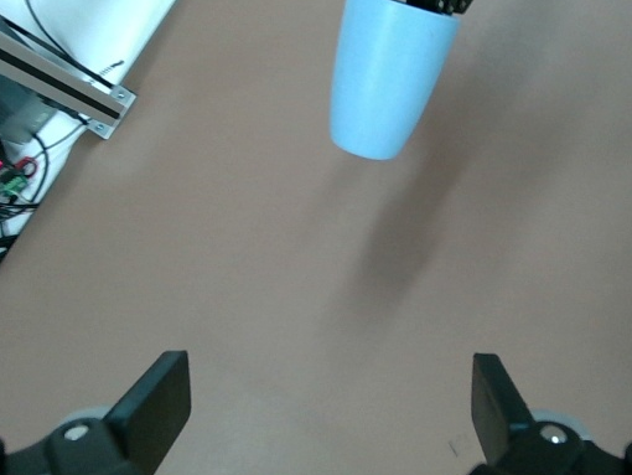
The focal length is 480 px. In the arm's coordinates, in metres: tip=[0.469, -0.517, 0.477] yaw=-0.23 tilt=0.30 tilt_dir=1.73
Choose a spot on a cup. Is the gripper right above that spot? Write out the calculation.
Cup: at (394, 45)
Spot straight below the gripper: (397, 314)
Error right in the image ≈ 0.021 m
Error up in the image ≈ 0.188 m
Image right, in the arm's axes = (cos(yaw), sin(yaw)) = (cos(-0.23), sin(-0.23)) = (0.974, -0.228)
Image up, in the arm's axes = (-sin(yaw), cos(yaw)) = (0.228, 0.974)
Move = error right × image right + error up × image up = 0.021 × (0.974, -0.228) + 0.188 × (0.228, 0.974) = (0.063, 0.178) m
Target = tip + move = (0.469, -0.517) + (0.063, 0.178) = (0.532, -0.339) m
Distance to move = √(0.063² + 0.178²) = 0.189 m
Lined up (within 0.02 m)? 0.189 ≥ 0.02, so no
